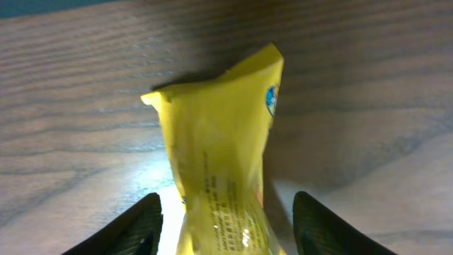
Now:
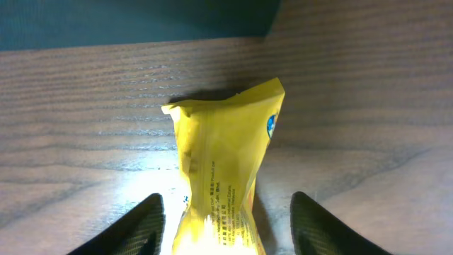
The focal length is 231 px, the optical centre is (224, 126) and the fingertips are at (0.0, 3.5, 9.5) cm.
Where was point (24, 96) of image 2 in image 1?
[12, 75]
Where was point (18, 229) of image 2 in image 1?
[21, 227]
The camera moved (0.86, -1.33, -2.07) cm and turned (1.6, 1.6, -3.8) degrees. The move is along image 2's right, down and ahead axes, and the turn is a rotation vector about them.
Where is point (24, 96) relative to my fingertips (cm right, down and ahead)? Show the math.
Same point in image 1: (12, 75)
Lens distortion: small
Without the rotation = (12, 75) rotated by (-1.6, -1.6, 3.8) degrees = (5, 66)
Parallax in y = 66 - 96 = -30 px
Pixels from centre = 66 - 126 = -60 px
Depth = (focal length · move down - pixels from centre · move ahead) / parallax = (231 · (-1.33) - (-60) · (-2.07)) / (-30) = (-307.23 - 124.2) / (-30) = -431.43 / (-30) = 14.4 cm
Right of the camera ≈ -12.7 cm
Down from the camera ≈ -1.9 cm
From the fingertips = (right, down, depth) - fingertips = (-12.7, -1.9, 14.4) - (0.0, 3.5, 9.5) = (-12.7, -5.4, 4.9) cm
Between the fingers? no
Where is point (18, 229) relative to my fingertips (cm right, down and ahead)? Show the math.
Same point in image 1: (21, 227)
Lens distortion: small
Without the rotation = (21, 227) rotated by (-1.6, -1.6, 3.8) degrees = (0, 223)
Parallax in x = 0 - 18 = -18 px
Pixels from centre = 0 - 224 = -224 px
Depth = (focal length · move right - pixels from centre · move ahead) / parallax = (231 · 0.86 - (-224) · (-2.07)) / (-18) = (198.66 - 463.68) / (-18) = -265.02 / (-18) = 14.7 cm
Right of the camera ≈ -13.3 cm
Down from the camera ≈ 6.7 cm
From the fingertips = (right, down, depth) - fingertips = (-13.3, 6.7, 14.7) - (0.0, 3.5, 9.5) = (-13.3, 3.2, 5.2) cm
Between the fingers? no
